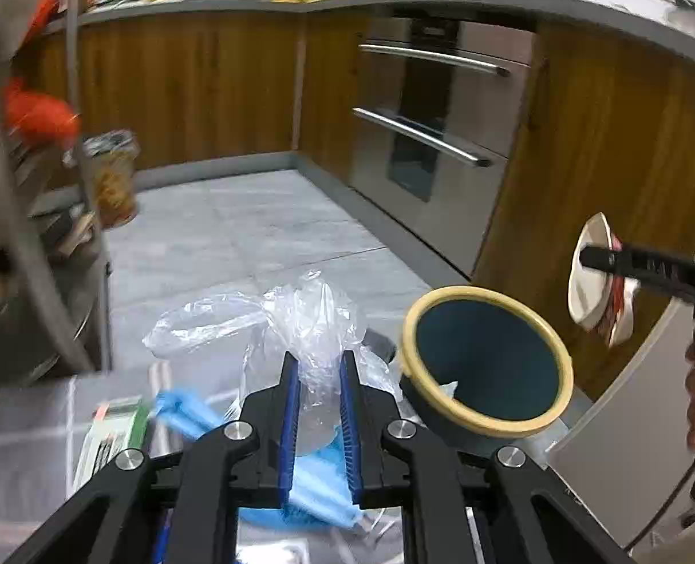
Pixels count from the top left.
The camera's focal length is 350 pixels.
(1) Is it pixel <140, 338> or pixel <573, 185> that's closer to the camera? Answer in a sentence.
Solution: For pixel <140, 338> versus pixel <573, 185>, closer to the camera is pixel <573, 185>.
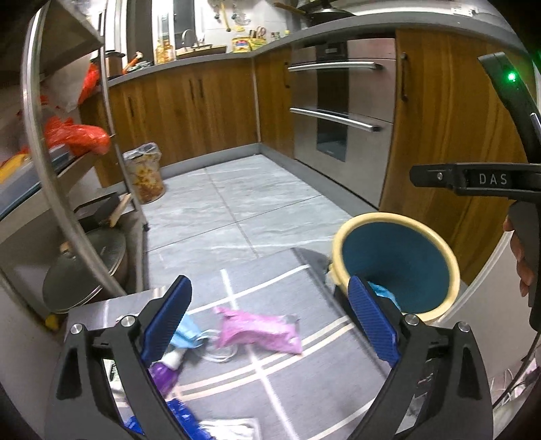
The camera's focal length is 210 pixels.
(2) Is it pixel <349, 96> or pixel <284, 297> that's closer to the camera? Answer in a sentence.
Solution: For pixel <349, 96> versus pixel <284, 297>, closer to the camera is pixel <284, 297>.
